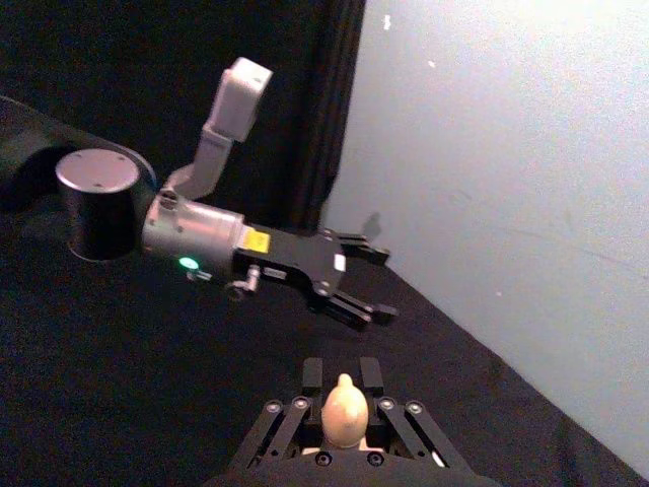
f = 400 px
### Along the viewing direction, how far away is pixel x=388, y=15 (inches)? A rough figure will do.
32 inches

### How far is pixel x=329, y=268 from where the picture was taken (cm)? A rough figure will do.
35 centimetres

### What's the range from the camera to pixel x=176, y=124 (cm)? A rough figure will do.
85 centimetres

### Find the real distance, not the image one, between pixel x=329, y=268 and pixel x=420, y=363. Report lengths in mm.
211 millimetres

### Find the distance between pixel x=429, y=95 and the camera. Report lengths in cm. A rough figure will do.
69 centimetres

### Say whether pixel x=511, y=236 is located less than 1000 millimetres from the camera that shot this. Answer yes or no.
Yes

